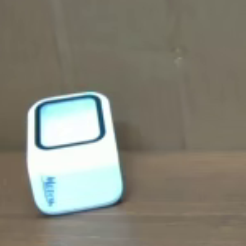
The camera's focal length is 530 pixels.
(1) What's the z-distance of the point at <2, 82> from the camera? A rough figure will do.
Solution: 72cm
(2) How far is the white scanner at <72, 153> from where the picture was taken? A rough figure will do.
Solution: 53cm
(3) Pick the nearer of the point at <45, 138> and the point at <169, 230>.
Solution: the point at <169, 230>
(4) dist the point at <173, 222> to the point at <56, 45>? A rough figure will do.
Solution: 28cm
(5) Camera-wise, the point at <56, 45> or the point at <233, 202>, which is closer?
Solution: the point at <233, 202>
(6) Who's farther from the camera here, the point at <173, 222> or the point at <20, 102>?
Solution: the point at <20, 102>
